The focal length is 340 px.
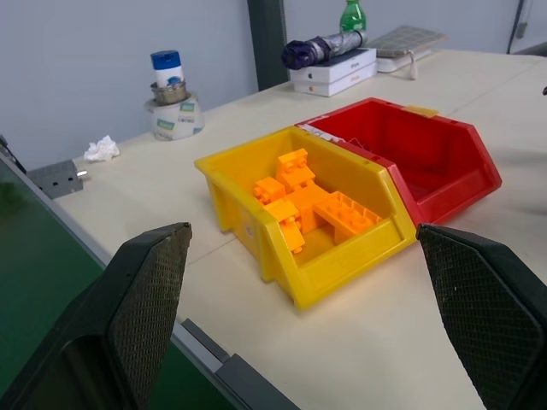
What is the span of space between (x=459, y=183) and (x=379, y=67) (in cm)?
54.7

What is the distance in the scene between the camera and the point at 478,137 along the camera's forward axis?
0.316 metres

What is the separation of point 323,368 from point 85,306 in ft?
0.628

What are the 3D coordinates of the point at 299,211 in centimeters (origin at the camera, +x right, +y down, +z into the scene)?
(2.5, 0.5, 31.6)

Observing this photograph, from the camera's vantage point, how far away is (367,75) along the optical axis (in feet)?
2.409

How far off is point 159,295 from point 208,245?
265 millimetres

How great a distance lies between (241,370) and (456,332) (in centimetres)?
9.9

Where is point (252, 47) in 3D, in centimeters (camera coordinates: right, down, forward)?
(-6.3, -51.2, 108.7)

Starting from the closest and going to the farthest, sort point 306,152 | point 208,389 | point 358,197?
point 208,389, point 358,197, point 306,152

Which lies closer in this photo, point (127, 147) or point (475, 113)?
point (475, 113)

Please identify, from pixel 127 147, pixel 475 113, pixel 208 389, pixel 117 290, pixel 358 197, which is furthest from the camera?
pixel 127 147

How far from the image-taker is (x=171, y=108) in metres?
0.563

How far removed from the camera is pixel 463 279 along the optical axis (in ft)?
0.255

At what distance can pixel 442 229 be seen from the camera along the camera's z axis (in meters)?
0.092

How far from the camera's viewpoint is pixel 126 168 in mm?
518

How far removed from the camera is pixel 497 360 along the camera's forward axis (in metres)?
0.067

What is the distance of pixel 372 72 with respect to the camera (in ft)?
2.445

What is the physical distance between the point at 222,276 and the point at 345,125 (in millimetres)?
230

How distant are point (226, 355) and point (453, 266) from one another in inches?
4.71

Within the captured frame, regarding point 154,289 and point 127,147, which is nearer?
point 154,289

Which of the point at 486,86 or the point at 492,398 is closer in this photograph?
the point at 492,398

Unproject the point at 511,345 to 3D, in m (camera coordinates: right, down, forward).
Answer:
(0.045, 0.026, 0.063)

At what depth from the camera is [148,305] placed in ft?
0.233
